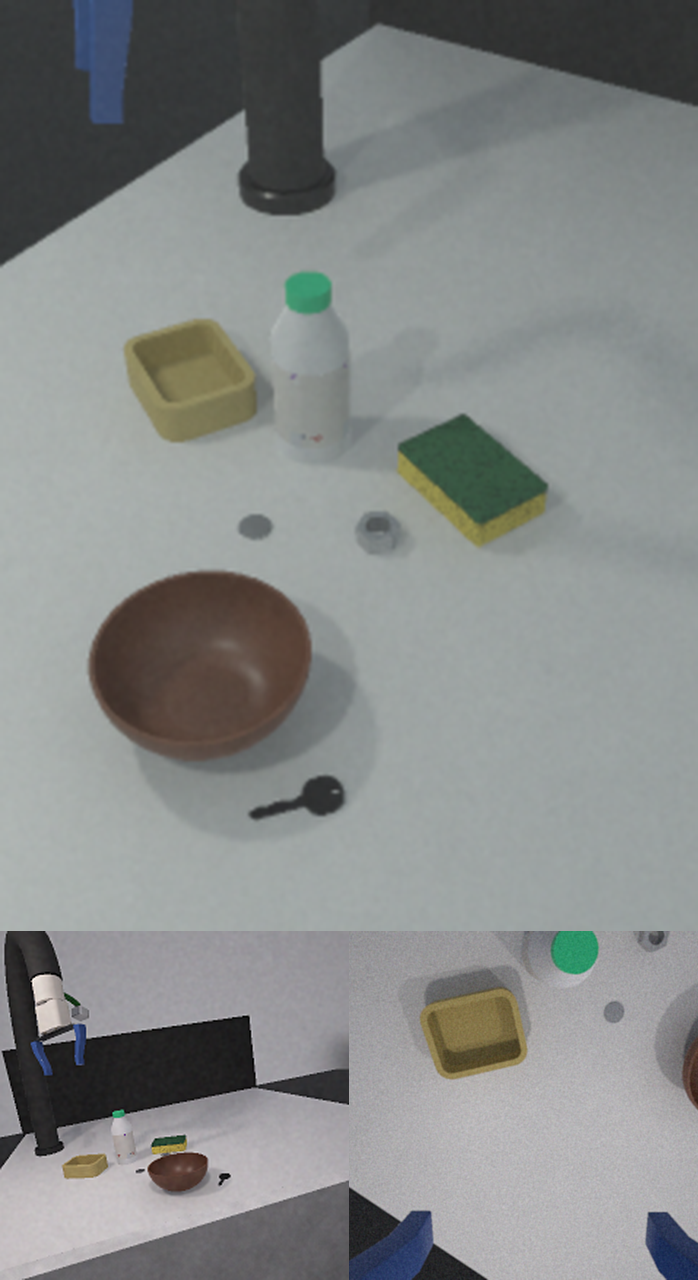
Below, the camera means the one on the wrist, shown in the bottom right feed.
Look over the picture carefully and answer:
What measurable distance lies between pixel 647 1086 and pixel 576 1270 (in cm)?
30.5

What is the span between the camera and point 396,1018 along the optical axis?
1.176 feet

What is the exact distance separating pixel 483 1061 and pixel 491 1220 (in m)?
0.226

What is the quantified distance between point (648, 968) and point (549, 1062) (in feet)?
0.474

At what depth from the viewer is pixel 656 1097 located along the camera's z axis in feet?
1.373

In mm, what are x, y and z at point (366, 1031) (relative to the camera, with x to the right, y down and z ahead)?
(-160, -76, 361)

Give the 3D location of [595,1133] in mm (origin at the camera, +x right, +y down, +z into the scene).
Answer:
(92, 35, 431)

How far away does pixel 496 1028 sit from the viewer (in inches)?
14.46

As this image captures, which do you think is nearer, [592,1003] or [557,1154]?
[592,1003]

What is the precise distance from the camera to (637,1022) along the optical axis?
38.0 cm

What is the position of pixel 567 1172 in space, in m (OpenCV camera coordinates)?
(0.058, 0.088, 0.450)

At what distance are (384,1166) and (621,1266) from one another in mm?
380

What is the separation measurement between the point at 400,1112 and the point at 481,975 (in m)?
0.176

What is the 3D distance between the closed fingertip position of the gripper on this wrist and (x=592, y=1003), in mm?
283

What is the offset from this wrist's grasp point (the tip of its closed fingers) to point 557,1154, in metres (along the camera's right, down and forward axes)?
(0.037, 0.011, 0.292)

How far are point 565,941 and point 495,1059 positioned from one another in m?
0.167

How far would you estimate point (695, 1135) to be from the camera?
44.5 cm

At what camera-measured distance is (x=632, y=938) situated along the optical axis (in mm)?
346

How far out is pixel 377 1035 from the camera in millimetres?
363

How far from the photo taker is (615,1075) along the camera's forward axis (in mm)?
403

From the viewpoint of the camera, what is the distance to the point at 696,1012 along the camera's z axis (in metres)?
0.381
